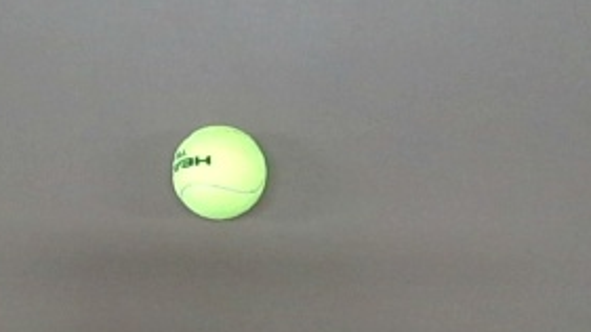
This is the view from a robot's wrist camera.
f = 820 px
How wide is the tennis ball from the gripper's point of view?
approx. 63mm
